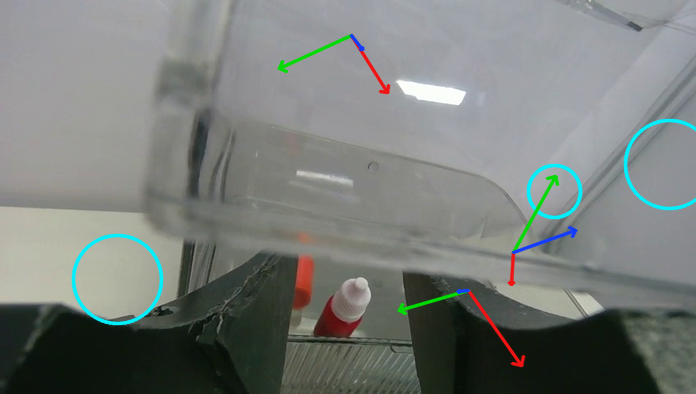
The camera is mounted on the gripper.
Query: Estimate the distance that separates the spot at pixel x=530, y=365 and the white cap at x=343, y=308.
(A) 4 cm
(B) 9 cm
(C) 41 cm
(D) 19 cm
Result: (B) 9 cm
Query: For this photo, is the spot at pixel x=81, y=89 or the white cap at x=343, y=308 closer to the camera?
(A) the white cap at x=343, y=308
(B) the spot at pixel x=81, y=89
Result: (A) the white cap at x=343, y=308
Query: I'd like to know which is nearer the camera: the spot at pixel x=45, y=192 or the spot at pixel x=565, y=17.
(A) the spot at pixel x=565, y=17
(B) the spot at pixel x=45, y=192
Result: (B) the spot at pixel x=45, y=192
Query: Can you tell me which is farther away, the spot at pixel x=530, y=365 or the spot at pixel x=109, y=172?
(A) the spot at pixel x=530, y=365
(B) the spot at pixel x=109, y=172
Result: (B) the spot at pixel x=109, y=172
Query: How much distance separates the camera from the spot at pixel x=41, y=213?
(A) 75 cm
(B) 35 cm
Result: (B) 35 cm
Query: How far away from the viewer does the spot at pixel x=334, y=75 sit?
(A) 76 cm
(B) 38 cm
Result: (B) 38 cm
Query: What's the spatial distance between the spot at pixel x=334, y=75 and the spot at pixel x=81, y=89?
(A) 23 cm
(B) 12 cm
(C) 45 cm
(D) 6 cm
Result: (A) 23 cm
